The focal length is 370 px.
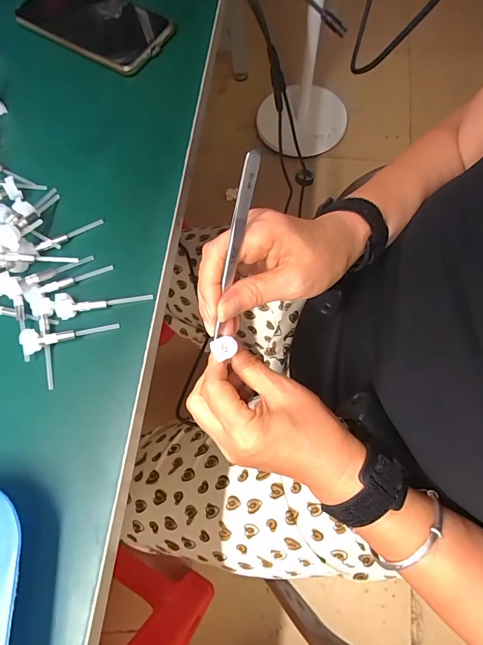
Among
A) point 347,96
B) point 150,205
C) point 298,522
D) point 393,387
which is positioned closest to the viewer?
point 393,387

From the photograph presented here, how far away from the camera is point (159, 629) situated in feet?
2.138

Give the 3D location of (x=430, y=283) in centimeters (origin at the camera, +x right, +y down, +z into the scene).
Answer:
(13.9, -2.9, 26.8)

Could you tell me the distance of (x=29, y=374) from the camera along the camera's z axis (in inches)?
10.56

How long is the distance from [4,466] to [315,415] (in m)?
0.214

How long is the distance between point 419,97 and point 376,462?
134.2 centimetres

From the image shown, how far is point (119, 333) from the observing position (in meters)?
0.273

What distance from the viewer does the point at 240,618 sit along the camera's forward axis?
0.839m

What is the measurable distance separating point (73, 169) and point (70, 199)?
0.037m

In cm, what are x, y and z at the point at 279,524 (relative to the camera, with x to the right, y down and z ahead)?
(4.3, 22.9, 41.4)

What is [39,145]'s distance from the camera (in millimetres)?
341

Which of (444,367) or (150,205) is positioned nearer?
(444,367)

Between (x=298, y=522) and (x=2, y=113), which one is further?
(x=298, y=522)

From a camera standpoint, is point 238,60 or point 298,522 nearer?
point 298,522

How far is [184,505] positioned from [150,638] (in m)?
0.367

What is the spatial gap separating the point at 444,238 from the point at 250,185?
0.527 ft

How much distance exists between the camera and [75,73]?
0.367 metres

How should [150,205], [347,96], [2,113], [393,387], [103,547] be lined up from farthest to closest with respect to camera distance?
[347,96]
[2,113]
[150,205]
[393,387]
[103,547]

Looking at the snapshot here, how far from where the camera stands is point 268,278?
0.250 m

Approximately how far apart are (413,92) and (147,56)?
1159 mm

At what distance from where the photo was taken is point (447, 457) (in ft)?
0.843

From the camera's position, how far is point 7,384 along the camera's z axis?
268mm

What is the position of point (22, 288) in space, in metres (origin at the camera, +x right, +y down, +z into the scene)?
(-0.163, -0.025, 0.272)
